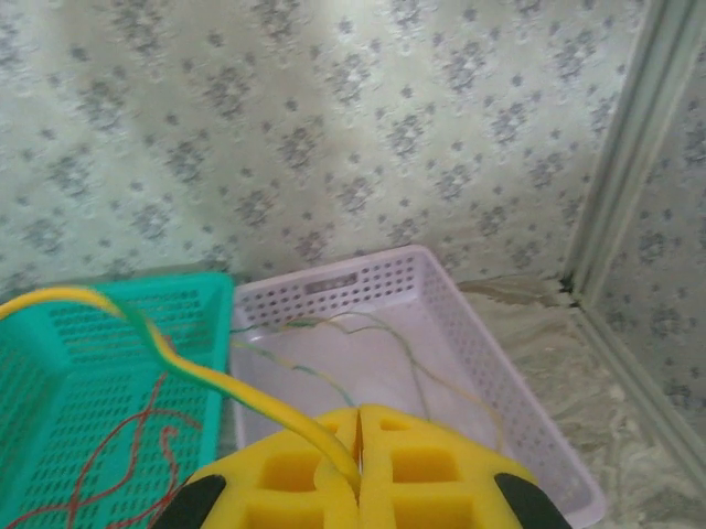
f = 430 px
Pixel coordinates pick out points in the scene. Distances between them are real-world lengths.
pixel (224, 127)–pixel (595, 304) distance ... 54.3 cm
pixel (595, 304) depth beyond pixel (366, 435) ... 53.5 cm
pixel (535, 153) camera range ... 49.9 cm
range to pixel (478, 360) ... 45.7 cm
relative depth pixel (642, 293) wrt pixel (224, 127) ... 9.6 cm
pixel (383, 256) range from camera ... 53.6 cm
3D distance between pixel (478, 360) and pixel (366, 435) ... 40.8 cm
